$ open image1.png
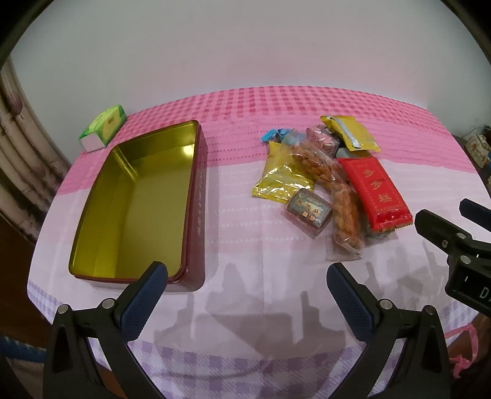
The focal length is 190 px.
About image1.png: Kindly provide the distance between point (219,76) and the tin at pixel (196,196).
Close to 15.1 inches.
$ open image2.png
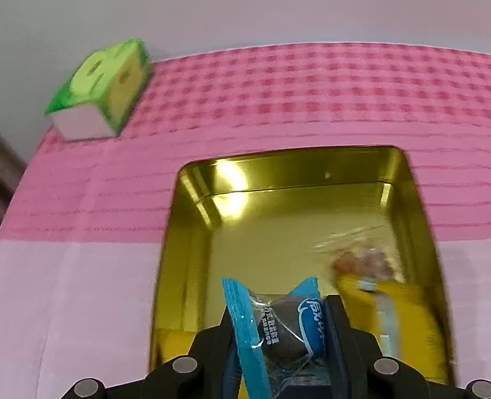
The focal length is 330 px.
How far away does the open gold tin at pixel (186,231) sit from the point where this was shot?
It's roughly 9.9 inches from the lens.
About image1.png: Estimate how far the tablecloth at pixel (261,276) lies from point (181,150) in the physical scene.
approx 9.5 inches
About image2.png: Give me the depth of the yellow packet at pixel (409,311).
That's 6.3 inches.
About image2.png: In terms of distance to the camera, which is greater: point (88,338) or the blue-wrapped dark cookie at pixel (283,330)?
Point (88,338) lies farther out.
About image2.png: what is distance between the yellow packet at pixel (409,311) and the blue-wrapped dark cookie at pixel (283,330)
Approximately 3.9 inches.
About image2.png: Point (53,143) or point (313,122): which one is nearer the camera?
I'd say point (313,122).
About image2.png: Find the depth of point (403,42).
The camera is 14.9 inches from point (403,42).
